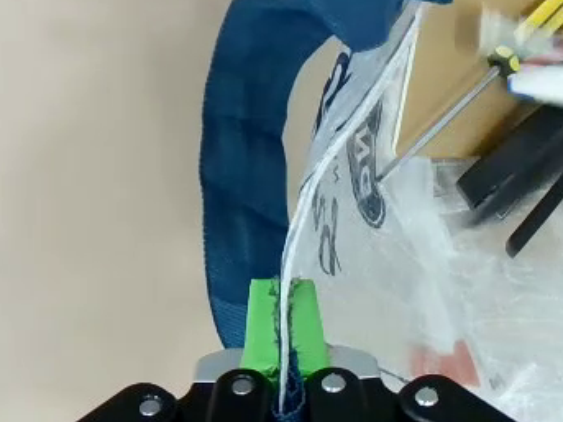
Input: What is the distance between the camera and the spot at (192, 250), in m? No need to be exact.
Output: Around 0.38m.
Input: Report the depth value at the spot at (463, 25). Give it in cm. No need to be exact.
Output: Estimated at 31cm.
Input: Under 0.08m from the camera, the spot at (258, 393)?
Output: No.
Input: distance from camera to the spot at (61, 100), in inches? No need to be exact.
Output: I'd say 14in.
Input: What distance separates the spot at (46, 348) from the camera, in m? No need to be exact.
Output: It's about 0.40m away.
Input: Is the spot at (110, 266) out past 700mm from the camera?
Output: No.
